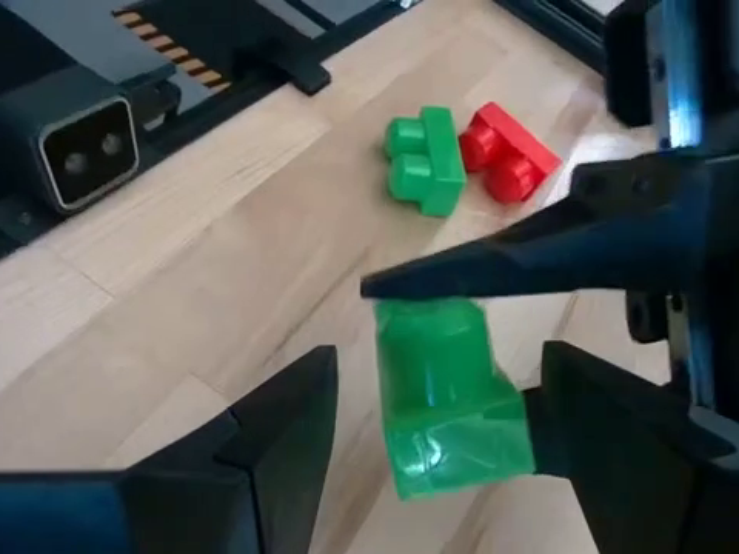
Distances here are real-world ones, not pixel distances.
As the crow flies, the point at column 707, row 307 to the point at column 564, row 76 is 16.4 in.
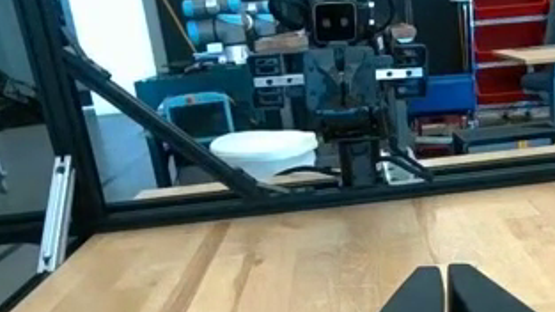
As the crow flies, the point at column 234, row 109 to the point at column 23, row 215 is 70.7 in.
